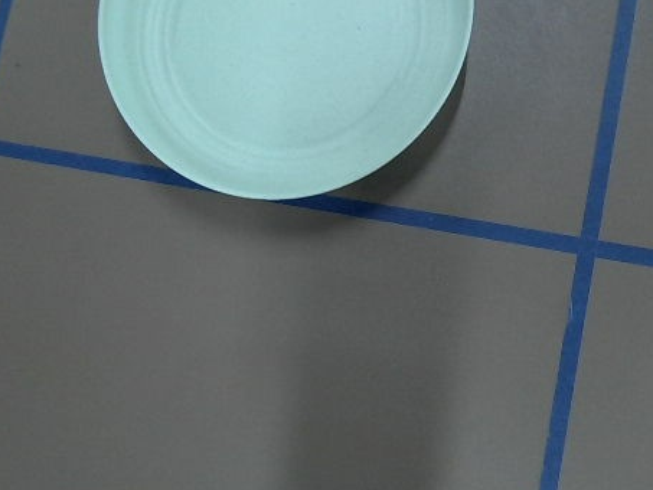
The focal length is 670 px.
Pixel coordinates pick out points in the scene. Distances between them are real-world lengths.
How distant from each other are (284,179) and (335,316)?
3.47 inches

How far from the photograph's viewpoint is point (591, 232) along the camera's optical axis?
378mm

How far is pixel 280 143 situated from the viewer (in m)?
0.415

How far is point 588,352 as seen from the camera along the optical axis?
37.2cm

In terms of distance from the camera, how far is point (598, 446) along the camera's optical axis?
36.6 centimetres

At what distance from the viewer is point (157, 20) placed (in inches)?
17.16

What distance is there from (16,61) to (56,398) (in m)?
0.228

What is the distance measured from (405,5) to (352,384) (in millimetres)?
234

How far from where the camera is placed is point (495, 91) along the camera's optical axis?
39.8 cm

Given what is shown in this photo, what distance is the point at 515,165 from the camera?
15.40 inches

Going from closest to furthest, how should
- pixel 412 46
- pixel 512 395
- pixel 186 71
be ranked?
1. pixel 512 395
2. pixel 412 46
3. pixel 186 71

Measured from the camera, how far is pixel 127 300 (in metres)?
0.433

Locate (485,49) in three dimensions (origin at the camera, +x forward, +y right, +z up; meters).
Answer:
(0.402, 0.097, 0.120)

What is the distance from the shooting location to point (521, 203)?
1.273 feet

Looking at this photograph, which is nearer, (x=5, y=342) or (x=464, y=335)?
(x=464, y=335)

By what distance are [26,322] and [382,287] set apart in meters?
0.233

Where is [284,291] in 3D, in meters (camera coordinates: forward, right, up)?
(0.413, -0.025, -0.029)

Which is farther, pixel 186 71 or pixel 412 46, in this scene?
pixel 186 71

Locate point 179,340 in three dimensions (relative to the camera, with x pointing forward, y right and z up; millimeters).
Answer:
(423, -91, -60)

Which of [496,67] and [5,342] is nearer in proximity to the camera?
[496,67]

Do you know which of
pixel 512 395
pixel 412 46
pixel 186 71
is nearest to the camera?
pixel 512 395

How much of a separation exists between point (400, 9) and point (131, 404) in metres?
0.297

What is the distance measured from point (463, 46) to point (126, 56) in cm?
20.9
